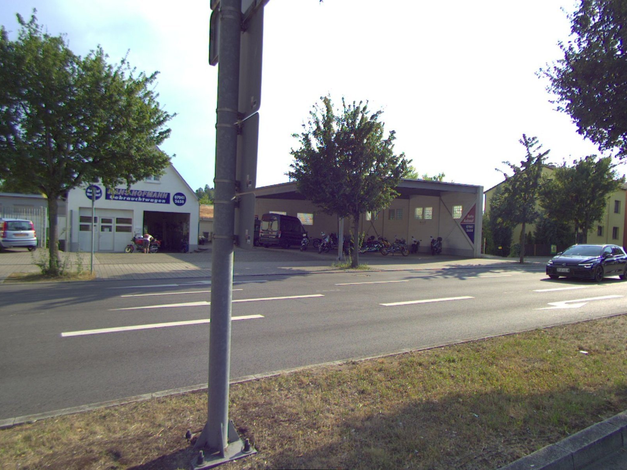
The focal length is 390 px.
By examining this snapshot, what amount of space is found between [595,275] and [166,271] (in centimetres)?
1666

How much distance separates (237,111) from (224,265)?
0.94 metres

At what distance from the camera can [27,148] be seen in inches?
452

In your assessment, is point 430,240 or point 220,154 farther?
point 430,240

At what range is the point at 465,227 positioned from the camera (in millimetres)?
29952

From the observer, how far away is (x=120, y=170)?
45.9ft

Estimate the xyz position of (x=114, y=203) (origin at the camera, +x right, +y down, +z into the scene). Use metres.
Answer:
(-12.93, -1.98, 24.90)

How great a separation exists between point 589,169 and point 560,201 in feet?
10.2

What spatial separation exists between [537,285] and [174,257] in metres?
15.4

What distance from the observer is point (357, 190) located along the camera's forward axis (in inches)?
711

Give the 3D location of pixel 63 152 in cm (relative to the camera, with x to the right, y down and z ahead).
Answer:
(-775, -244, 1187)

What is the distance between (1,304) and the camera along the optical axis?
25.2 feet

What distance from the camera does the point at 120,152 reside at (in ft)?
41.4

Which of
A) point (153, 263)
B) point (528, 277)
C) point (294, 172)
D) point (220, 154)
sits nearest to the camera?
point (220, 154)

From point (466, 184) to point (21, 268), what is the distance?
26.7 metres

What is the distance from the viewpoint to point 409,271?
16576mm

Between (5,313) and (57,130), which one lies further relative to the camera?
(57,130)

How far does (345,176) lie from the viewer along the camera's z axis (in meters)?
20.3

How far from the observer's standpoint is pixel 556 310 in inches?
316

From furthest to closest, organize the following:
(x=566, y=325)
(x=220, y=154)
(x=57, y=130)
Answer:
(x=57, y=130), (x=566, y=325), (x=220, y=154)

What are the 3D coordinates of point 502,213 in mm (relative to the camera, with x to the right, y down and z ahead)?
(12264, -1320, 25143)

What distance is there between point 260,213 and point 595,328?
36696 millimetres
